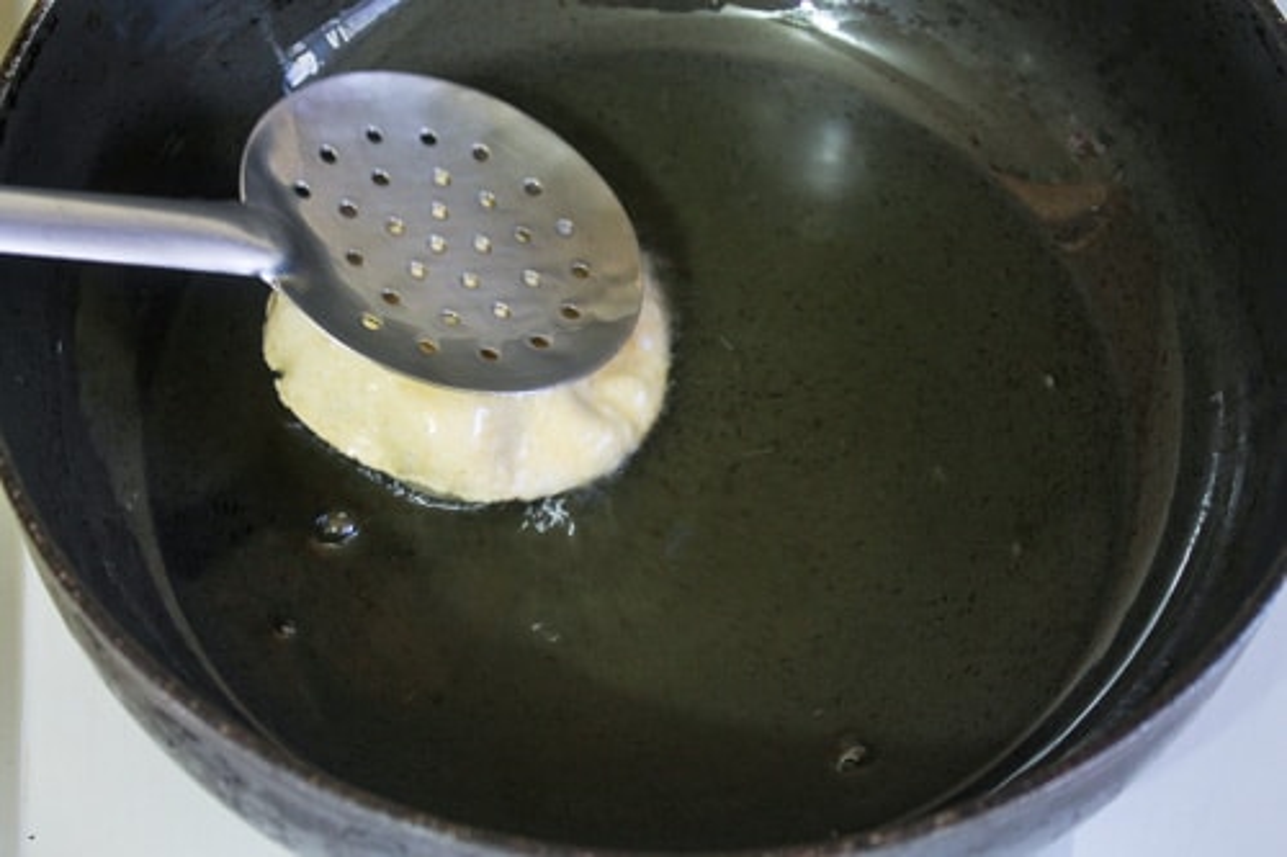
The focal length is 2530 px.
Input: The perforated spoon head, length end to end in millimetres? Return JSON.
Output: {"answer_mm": 113}
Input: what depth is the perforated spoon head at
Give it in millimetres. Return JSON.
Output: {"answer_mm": 680}
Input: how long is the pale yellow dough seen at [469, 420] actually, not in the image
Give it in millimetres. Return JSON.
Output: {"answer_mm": 100}
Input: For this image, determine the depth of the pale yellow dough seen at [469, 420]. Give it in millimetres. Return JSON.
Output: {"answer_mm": 679}
